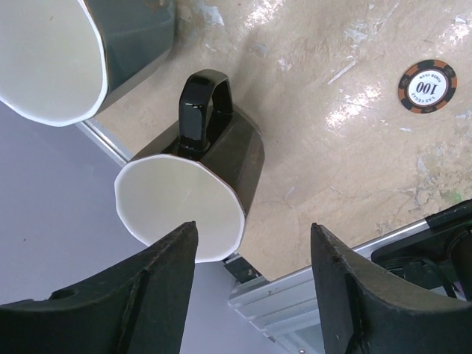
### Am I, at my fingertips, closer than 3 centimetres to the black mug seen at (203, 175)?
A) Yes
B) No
B

